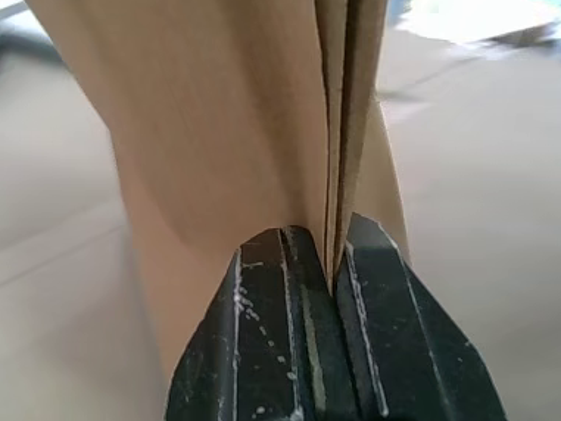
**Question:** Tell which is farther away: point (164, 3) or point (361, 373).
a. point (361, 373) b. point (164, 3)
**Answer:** b

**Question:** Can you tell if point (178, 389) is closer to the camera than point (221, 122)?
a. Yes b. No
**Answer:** a

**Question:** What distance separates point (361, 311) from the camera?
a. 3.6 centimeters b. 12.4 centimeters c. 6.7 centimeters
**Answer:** c

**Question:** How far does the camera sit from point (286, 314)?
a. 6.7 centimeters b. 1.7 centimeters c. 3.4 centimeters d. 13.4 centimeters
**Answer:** a

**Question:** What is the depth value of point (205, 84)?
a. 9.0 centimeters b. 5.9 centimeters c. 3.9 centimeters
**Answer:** a

